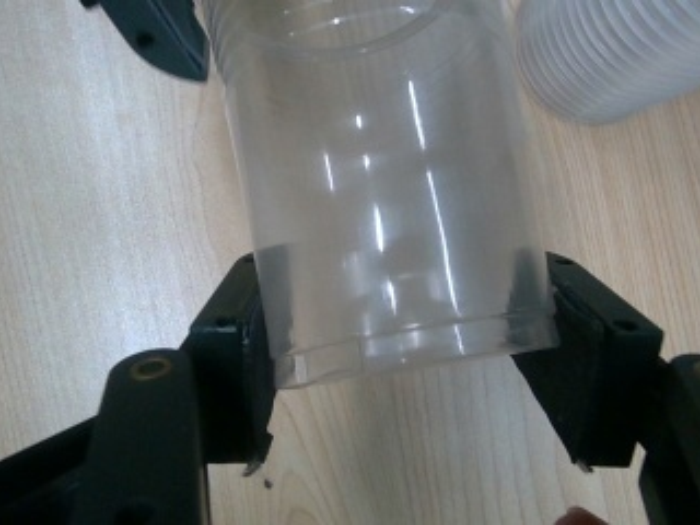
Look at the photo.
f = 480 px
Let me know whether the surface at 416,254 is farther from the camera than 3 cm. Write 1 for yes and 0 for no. 1
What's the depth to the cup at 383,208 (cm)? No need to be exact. 7 cm
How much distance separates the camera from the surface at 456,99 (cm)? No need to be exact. 8 cm
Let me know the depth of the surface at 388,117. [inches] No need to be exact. 3 in
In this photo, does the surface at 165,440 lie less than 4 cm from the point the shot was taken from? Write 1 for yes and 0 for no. 0
